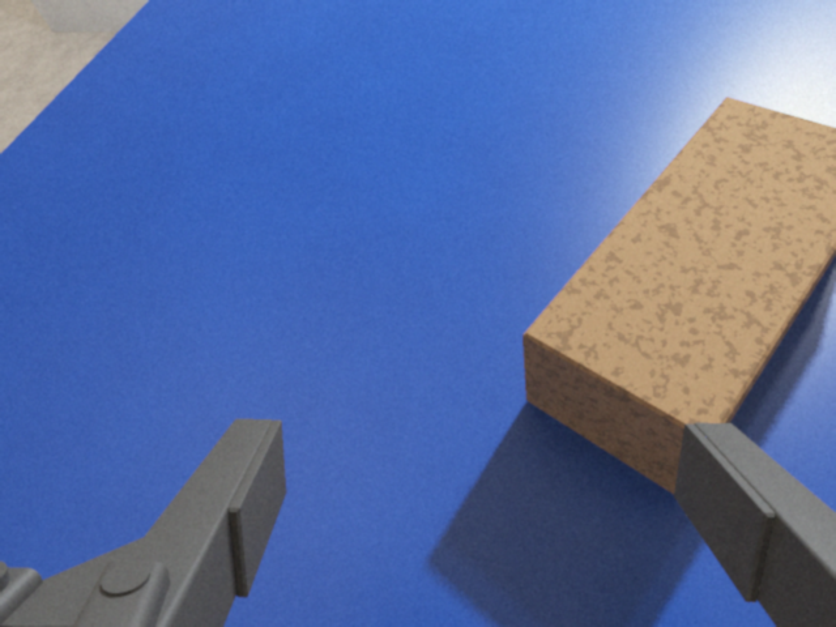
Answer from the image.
From the wrist camera view, how far is the box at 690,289 from the fingertips (cm)? Approx. 7.1 centimeters
From the wrist camera view, how far is pixel 297,352 from the fingertips (cm)? Approx. 10.2 centimeters
From the wrist camera view, how far is pixel 448,303 from the fingertips (cm)? Approx. 9.3 centimeters
From the wrist camera view, how far is pixel 203,30 from the fingertips (cm)? Approx. 31.8 centimeters
